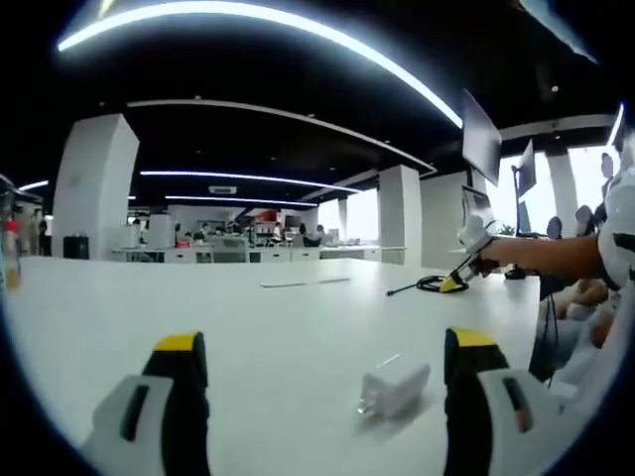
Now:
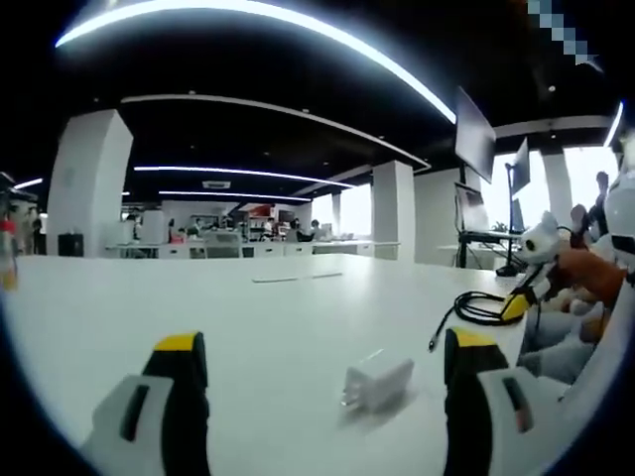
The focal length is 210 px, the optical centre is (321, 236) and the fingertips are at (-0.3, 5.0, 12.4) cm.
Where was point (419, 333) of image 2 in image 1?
[431, 339]
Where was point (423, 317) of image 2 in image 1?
[433, 323]
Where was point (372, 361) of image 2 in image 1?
[388, 366]
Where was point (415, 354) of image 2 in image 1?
[430, 359]
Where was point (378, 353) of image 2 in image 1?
[394, 358]
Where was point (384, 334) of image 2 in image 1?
[396, 339]
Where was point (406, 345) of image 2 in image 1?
[420, 350]
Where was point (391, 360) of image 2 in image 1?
[407, 365]
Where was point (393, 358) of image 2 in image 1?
[410, 364]
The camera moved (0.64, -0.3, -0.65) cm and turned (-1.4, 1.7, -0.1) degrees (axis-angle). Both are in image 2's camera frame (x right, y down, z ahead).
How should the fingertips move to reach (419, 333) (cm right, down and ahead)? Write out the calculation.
Same point in image 1: (431, 339)
Lens distortion: too large to triangulate
Estimated depth ≈ 24.5 cm
Right of the camera ≈ 13.5 cm
Down from the camera ≈ 13.4 cm
Offset = (right, down, depth) - fingertips = (13.5, 13.4, 24.5) - (-0.3, 5.0, 12.4) = (13.8, 8.4, 12.1) cm
Would closing now pinch that exact spot? no
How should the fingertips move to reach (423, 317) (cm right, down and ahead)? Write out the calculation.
Same point in image 1: (433, 323)
Lens distortion: too large to triangulate
Estimated depth ≈ 29.7 cm
Right of the camera ≈ 16.7 cm
Down from the camera ≈ 13.3 cm
Offset = (right, down, depth) - fingertips = (16.7, 13.3, 29.7) - (-0.3, 5.0, 12.4) = (17.0, 8.3, 17.3) cm
Would closing now pinch that exact spot? no
